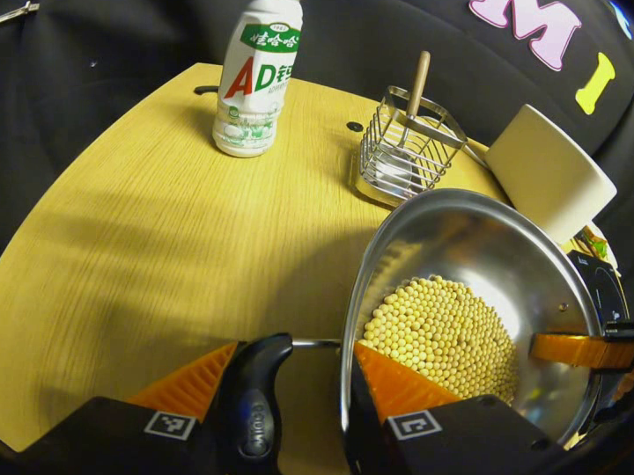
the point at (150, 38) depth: 33.9 centimetres.
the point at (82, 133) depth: 40.6 centimetres.
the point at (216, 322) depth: 15.1 centimetres.
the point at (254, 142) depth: 23.5 centimetres.
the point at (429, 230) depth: 20.0 centimetres.
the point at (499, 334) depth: 21.3 centimetres.
